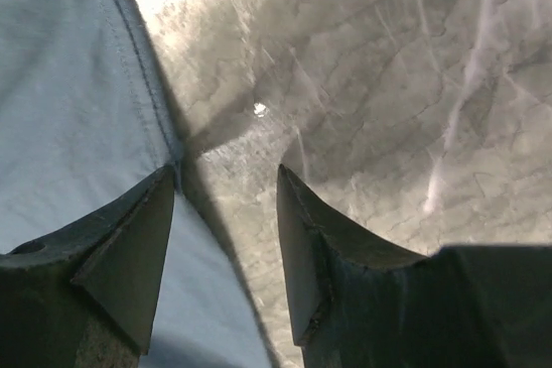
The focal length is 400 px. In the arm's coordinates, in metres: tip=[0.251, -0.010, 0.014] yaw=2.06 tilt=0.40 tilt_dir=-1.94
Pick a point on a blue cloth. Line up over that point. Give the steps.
Blue cloth: pixel (38, 117)
Spot straight below the gripper: (229, 166)
Error right in the picture ≈ -0.084 m
Error up in the picture ≈ 0.011 m
Picture right, in the arm's axes = (cos(yaw), sin(yaw)) = (cos(2.06), sin(2.06)) = (-0.470, 0.883)
Picture up, in the arm's axes = (-sin(yaw), cos(yaw)) = (-0.883, -0.470)
Move = error right × picture right + error up × picture up = -0.084 × (-0.470, 0.883) + 0.011 × (-0.883, -0.470) = (0.030, -0.079) m
New position = tip + move = (0.251, -0.010) + (0.030, -0.079) = (0.281, -0.089) m
Distance to move = √(0.030² + (-0.079)²) = 0.085 m
Lined up to begin with (within 0.02 m)? 0.085 ≥ 0.02, so no
